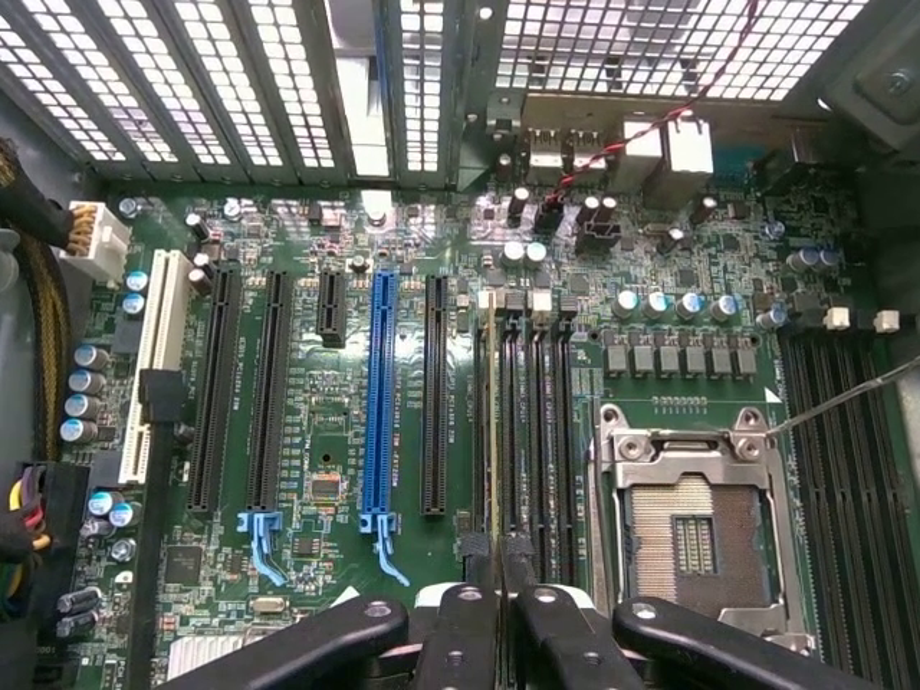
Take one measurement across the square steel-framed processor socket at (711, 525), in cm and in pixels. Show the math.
True size ~ 6.7 cm
Opposite edges: (616, 539), (788, 514)
Size in pixels = sqrt((788 - 616)**2 + (539 - 514)**2) = 174 px
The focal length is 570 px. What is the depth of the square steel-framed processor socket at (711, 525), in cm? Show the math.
Distance from the camera = focal length * true size / size in pixels = 570 * 6.7 / 174 = 21.9 cm
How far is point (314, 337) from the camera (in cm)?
22.0
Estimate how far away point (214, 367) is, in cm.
21.0
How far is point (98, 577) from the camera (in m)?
0.193
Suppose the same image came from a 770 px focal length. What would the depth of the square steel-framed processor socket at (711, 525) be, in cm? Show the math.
Distance from the camera = focal length * true size / size in pixels = 770 * 6.7 / 174 = 29.6 cm
